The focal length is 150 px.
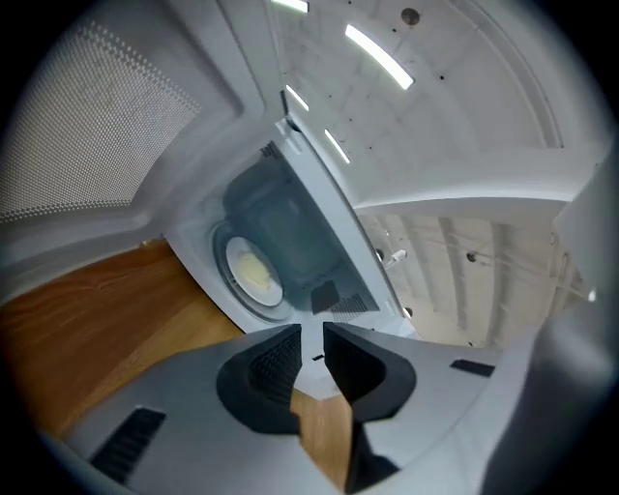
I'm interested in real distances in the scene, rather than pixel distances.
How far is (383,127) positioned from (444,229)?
9.230 feet

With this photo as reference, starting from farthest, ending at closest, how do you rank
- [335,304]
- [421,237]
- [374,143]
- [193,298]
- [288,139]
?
[421,237]
[374,143]
[335,304]
[193,298]
[288,139]

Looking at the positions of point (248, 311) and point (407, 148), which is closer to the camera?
point (248, 311)

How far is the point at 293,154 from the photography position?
13.7cm

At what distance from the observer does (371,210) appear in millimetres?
2797

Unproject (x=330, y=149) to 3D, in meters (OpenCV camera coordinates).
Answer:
(0.663, -3.753, 4.680)

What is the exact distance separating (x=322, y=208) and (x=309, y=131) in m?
6.377

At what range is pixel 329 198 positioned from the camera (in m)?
0.153

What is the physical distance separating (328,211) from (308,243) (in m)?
0.289

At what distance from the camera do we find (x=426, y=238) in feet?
11.792

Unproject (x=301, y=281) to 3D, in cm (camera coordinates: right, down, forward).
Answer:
(-3.5, 9.7, 47.0)

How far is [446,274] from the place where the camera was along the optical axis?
132.77 inches

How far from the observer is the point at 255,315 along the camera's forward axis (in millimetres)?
233

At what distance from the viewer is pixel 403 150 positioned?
8.271 ft

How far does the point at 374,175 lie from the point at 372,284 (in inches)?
193.73

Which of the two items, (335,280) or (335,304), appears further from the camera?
(335,280)

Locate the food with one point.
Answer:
(253, 274)

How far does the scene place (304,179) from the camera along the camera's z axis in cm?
14.6
